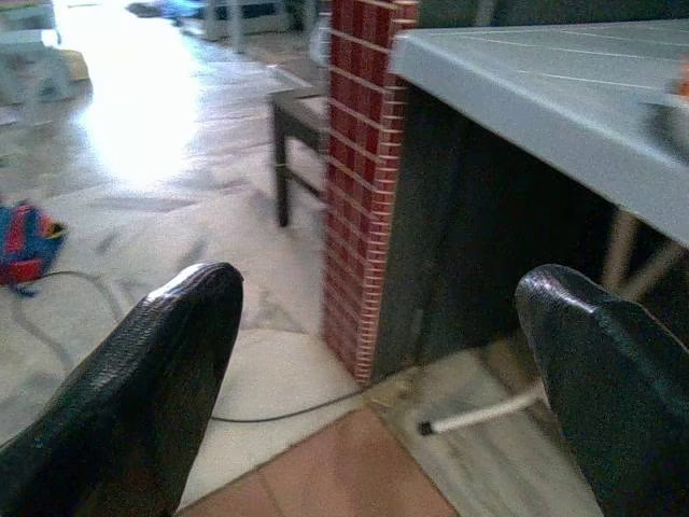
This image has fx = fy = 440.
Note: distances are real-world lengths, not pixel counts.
Tell me how far it is between the spot at (327,382) and the spot at (571,400). Answer in a sentence.
The distance of the spot at (327,382) from the spot at (571,400) is about 0.876 meters.
Guess how far the spot at (327,382) is from the lens. Answer in a sentence.
From the viewpoint of this photo, the spot at (327,382) is 0.918 meters away.
The spot at (235,466) is how far from the camera? Answer in a sentence.
Along the camera's viewing axis, the spot at (235,466) is 0.791 meters out.
What's the distance from my viewpoint to the spot at (249,432)? Answer in a sentence.
Seen from the camera, the spot at (249,432) lies at a depth of 0.836 meters.
What is the distance between the spot at (235,466) and the spot at (249,432), measured point to point? Answer in a sentence.
From the spot at (235,466) to the spot at (249,432) it is 0.065 meters.
distance from camera to the spot at (571,400)? Answer in a sentence.
From where the picture was taken, the spot at (571,400) is about 0.081 meters away.
